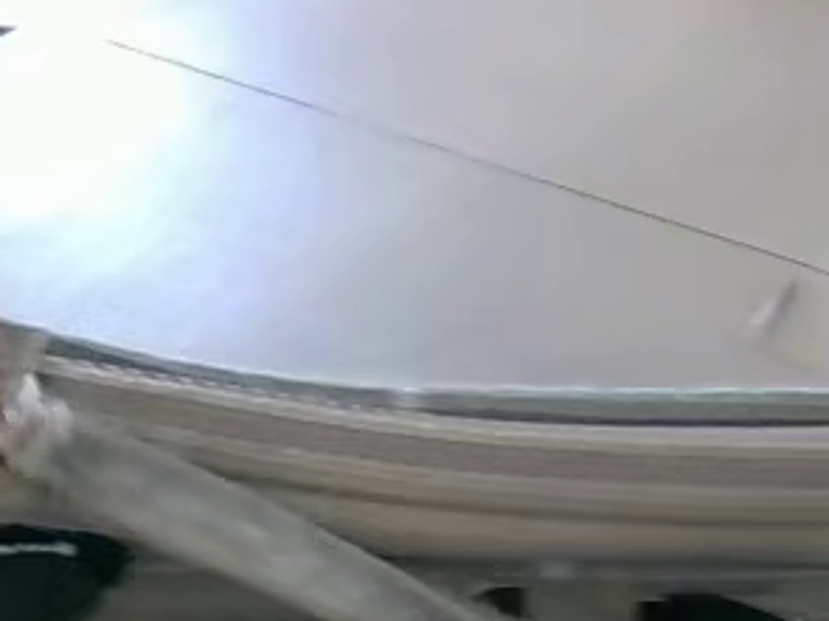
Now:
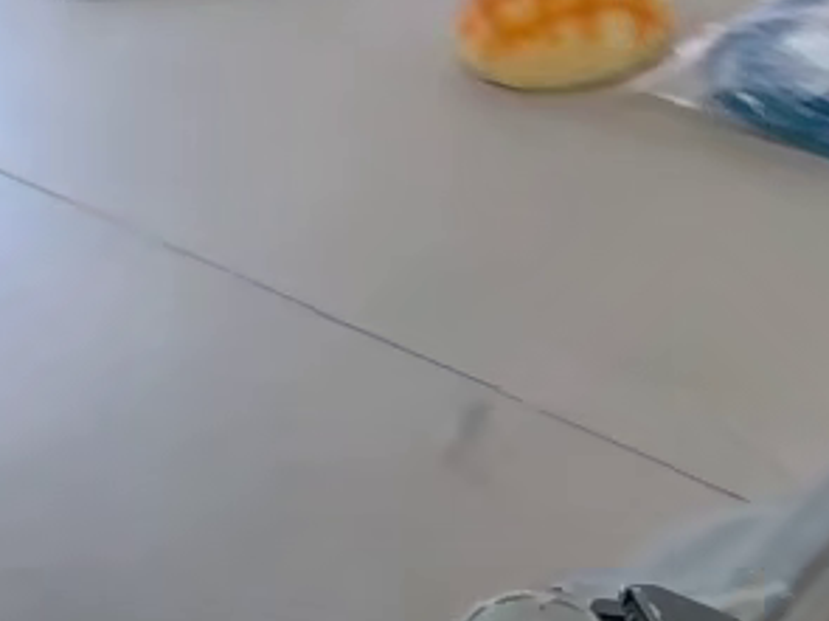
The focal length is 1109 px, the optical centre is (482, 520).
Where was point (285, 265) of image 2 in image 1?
[552, 153]
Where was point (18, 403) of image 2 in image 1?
[266, 304]
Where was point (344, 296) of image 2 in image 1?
[622, 180]
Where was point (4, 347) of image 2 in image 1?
[250, 251]
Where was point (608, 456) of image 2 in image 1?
out of view
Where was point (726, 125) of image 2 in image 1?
out of view
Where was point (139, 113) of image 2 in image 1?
[383, 20]
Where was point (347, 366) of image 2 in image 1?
[631, 252]
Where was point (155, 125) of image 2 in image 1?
[401, 29]
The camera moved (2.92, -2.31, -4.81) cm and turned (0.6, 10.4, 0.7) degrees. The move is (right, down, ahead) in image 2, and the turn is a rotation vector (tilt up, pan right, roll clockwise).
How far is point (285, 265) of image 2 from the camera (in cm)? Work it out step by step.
In image 1: (552, 153)
Lens distortion: small
Without the rotation = (552, 153) rotated by (-0.6, -10.4, -0.7) degrees = (346, 164)
Parallax in y = 164 - 265 = -101 px
Pixels from centre = 164 - 520 = -356 px
Depth = (focal length * move down - pixels from centre * move ahead) / parallax = (1109 * (-2.31) - (-356) * (-4.81)) / (-101) = (-2561.79 - 1712.36) / (-101) = -4274.15 / (-101) = 42.3 cm
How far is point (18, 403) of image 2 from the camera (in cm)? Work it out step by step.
In image 1: (266, 304)
Lens distortion: small
Without the rotation = (266, 304) rotated by (-0.6, -10.4, -0.7) degrees = (45, 309)
Parallax in y = 309 - 403 = -94 px
Pixels from centre = 309 - 520 = -211 px
Depth = (focal length * move down - pixels from centre * move ahead) / parallax = (1109 * (-2.31) - (-211) * (-4.81)) / (-94) = (-2561.79 - 1014.91) / (-94) = -3576.7 / (-94) = 38.0 cm
